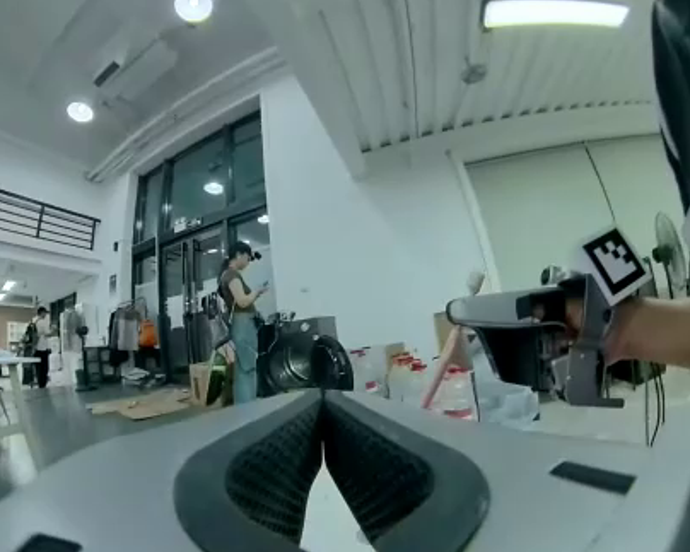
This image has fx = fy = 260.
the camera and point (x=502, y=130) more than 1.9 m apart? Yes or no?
Yes
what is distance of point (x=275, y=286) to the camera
2.97 m
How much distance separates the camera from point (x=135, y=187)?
4.29 m
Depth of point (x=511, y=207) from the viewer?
2.53 m
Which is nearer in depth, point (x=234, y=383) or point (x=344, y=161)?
Point (x=234, y=383)
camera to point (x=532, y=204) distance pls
2.48 m
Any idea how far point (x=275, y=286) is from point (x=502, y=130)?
3.20 m
